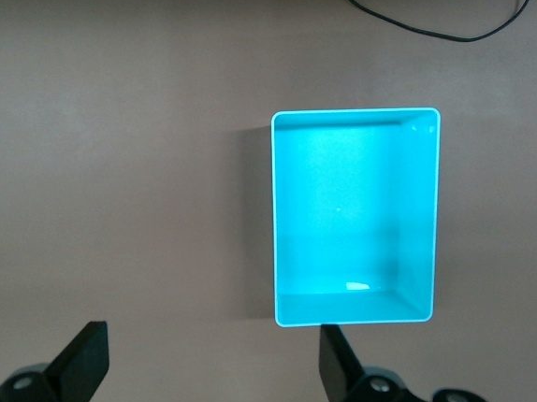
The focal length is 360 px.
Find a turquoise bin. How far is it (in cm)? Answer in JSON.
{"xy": [355, 170], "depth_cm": 61.8}
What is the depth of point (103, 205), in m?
0.626
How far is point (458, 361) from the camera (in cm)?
66.4
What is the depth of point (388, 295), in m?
0.621
